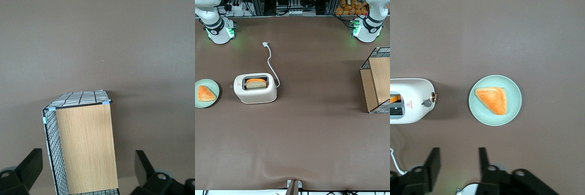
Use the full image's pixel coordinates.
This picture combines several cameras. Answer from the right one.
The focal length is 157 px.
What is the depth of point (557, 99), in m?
0.594
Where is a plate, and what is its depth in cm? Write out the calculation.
Position in the image: (514, 106)
Endpoints: (468, 100), (521, 100)
Apparent span = 521 - 468 = 53 px
Physical span ≈ 20.1 cm
Depth = focal length · physical span / apparent span = 157 · 20.1 / 53 = 59.5 cm
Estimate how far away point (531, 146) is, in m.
0.642
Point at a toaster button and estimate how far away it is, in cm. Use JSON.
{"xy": [427, 103], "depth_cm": 49.2}
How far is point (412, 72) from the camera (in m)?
0.613
